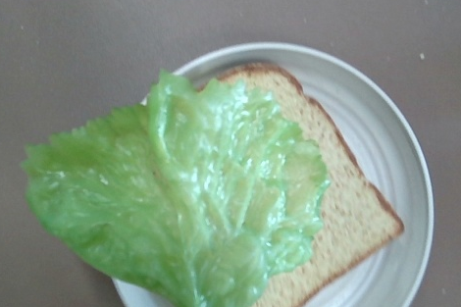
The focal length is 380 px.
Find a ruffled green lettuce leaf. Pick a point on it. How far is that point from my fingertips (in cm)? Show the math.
Where the fingertips would meet: at (217, 301), depth: about 16.4 cm
Ruffled green lettuce leaf: at (183, 201), depth: about 11.7 cm
Forward = object depth - fingertip depth = 11.7 - 16.4 = -4.7 cm
Right of the fingertips: about -0.7 cm
Down from the fingertips: about -4.8 cm
Straight-line distance = sqrt(forward^2 + right^2 + down^2) = sqrt((-4.7)^2 + (-0.7)^2 + (-4.8)^2) = 6.8 cm
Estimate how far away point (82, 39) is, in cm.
23.2
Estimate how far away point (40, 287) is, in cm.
21.7
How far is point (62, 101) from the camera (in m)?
0.227
